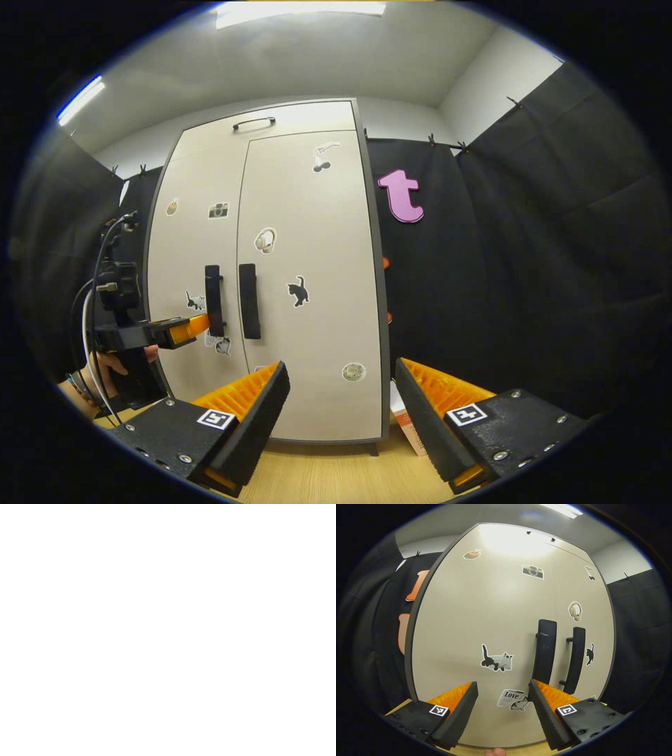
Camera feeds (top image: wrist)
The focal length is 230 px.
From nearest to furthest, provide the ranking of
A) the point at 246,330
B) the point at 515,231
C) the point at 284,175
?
the point at 246,330 → the point at 284,175 → the point at 515,231

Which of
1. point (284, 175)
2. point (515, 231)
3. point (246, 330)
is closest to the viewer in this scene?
point (246, 330)

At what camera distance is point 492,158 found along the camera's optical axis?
0.777 m

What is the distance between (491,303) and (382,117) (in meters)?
1.802

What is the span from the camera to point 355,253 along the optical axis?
0.392m

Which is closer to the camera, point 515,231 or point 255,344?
point 255,344

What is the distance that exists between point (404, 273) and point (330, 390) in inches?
25.64

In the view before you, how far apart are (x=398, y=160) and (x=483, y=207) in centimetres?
49.7

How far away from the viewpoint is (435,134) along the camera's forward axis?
61.53 inches

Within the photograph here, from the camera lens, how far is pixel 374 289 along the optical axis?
0.378m

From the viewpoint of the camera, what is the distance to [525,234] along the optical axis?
649mm

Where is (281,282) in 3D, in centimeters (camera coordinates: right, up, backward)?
(-9.7, -6.2, -38.4)

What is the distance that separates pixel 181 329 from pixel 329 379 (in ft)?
0.895

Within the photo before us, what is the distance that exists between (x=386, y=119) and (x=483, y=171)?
1.143m

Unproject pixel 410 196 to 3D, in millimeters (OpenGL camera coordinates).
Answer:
(351, 301, -973)

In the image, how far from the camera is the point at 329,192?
420 mm

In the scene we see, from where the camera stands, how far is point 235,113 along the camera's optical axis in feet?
1.612

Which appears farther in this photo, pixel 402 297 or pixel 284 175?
pixel 402 297

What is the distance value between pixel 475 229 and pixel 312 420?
1.035 metres

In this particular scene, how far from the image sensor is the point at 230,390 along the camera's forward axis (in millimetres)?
92

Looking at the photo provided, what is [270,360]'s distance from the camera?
35.2 cm

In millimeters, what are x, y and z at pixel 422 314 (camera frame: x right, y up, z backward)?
(359, -291, -836)
